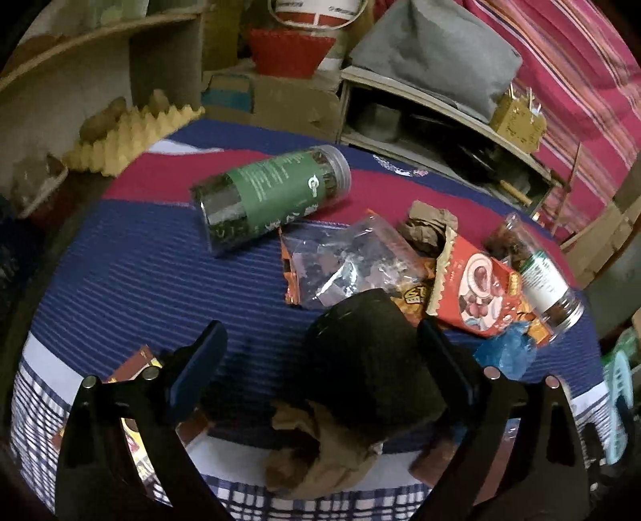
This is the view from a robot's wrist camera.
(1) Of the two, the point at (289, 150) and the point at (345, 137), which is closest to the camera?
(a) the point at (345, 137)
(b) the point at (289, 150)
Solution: b
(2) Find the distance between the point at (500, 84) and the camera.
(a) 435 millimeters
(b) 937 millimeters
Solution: a
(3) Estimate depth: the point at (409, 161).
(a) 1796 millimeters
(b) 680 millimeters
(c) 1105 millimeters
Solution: b
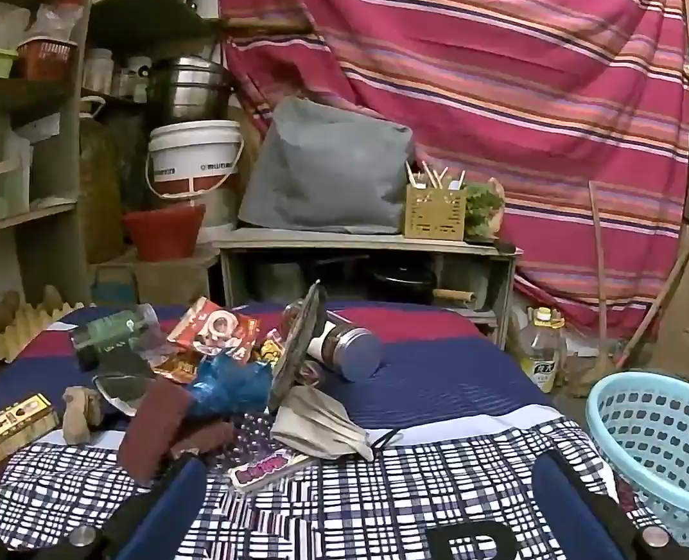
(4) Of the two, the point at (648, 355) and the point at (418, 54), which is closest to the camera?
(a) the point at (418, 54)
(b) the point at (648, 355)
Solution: a
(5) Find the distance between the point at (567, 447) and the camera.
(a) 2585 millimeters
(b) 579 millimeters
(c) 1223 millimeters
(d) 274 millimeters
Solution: d
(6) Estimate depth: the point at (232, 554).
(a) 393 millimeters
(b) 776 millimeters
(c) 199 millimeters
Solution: c
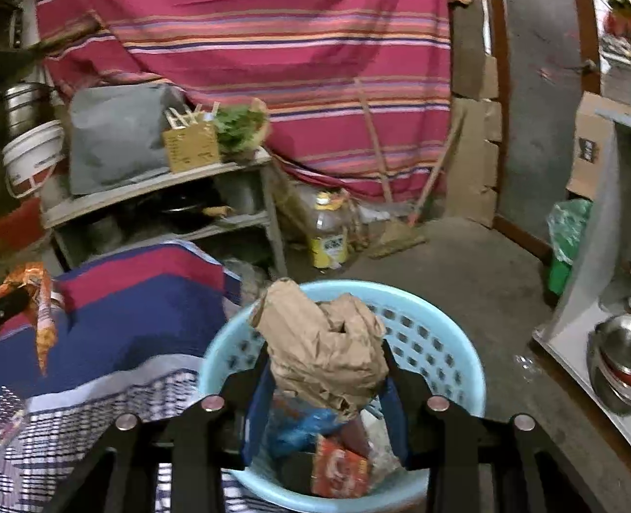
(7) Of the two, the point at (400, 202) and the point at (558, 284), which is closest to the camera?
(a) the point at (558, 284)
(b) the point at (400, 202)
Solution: a
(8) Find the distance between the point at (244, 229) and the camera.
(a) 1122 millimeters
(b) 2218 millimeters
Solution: a
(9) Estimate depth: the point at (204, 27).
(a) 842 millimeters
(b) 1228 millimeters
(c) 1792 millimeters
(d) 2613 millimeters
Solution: a
